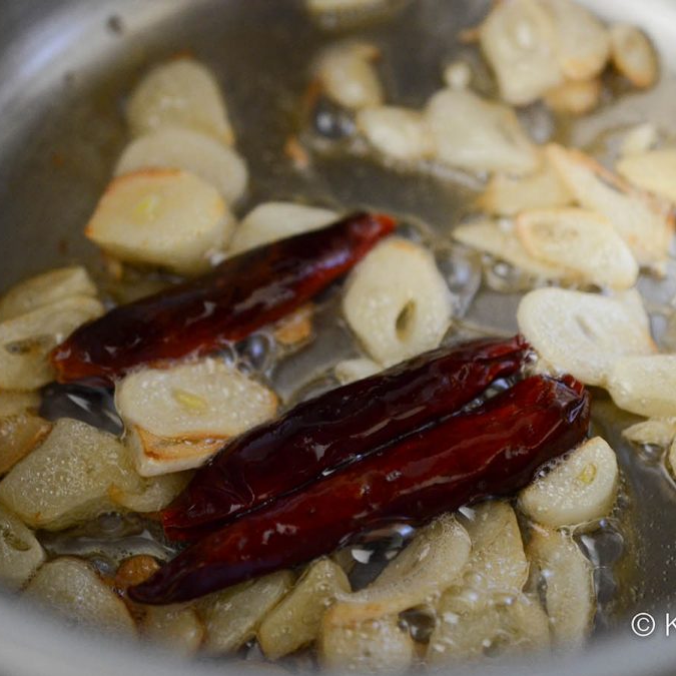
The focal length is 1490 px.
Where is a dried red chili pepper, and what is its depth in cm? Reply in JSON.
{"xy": [386, 490], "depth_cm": 18.7}
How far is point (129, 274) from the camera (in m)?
0.219
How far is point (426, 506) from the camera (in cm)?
18.9
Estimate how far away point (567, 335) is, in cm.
20.6
